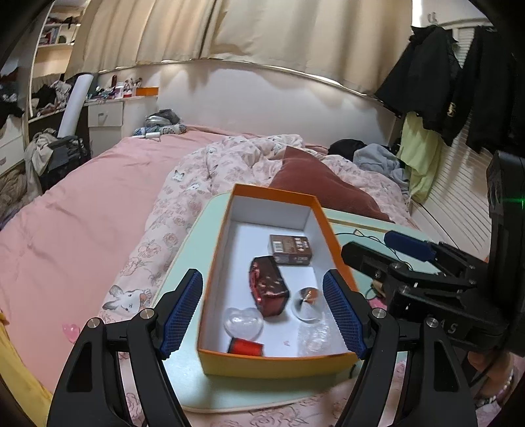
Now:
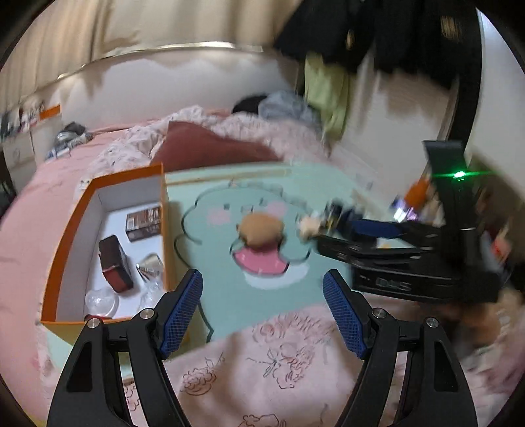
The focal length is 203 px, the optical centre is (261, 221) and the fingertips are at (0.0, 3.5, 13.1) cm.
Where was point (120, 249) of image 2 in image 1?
[279, 274]
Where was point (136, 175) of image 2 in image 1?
[283, 197]
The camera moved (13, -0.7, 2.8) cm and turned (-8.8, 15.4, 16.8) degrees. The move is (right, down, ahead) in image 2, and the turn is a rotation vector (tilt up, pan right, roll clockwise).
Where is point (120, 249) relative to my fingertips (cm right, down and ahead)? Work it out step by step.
Same point in image 1: (279, 274)
Lens distortion: too large to triangulate
Estimated depth ≈ 18.5 cm
Right of the camera ≈ -15.6 cm
Down from the camera ≈ 3.1 cm
From the fingertips = (right, down, depth) − fingertips = (-15.6, 3.1, 18.5) − (0.0, 3.5, 13.1) = (-15.6, -0.4, 5.4) cm
Between the fingers? no
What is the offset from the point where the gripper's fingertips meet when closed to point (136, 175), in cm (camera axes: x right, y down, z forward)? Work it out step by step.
Same point in image 1: (283, 197)
Lens distortion: too large to triangulate
Estimated depth ≈ 26.4 cm
Right of the camera ≈ -19.3 cm
Down from the camera ≈ -7.1 cm
From the fingertips = (right, down, depth) − fingertips = (-19.3, -7.1, 26.4) − (0.0, 3.5, 13.1) = (-19.3, -10.6, 13.3) cm
Between the fingers? no
